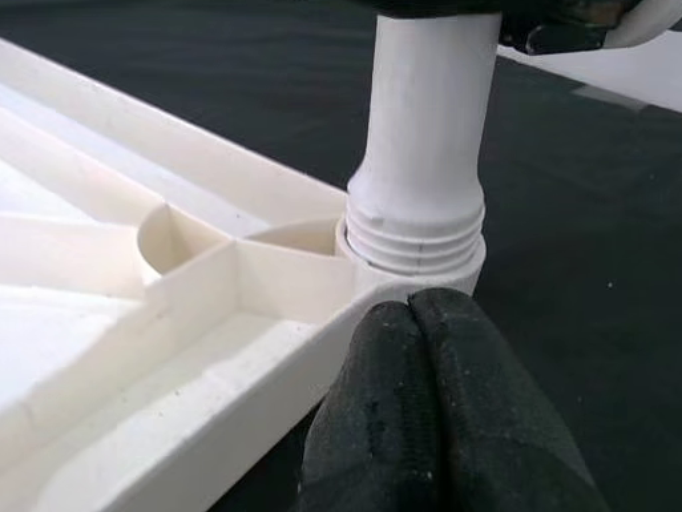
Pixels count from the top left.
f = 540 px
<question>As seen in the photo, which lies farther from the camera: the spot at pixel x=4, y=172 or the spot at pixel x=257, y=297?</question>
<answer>The spot at pixel x=4, y=172.</answer>
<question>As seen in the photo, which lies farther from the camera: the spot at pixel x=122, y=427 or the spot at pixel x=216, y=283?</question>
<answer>The spot at pixel x=216, y=283.</answer>
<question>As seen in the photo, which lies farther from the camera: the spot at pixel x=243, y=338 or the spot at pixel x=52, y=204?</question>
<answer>The spot at pixel x=52, y=204.</answer>
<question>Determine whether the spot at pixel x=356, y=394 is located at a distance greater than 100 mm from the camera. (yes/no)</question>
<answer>No.</answer>
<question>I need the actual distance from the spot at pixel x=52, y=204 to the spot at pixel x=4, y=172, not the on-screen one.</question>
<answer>48 mm.</answer>
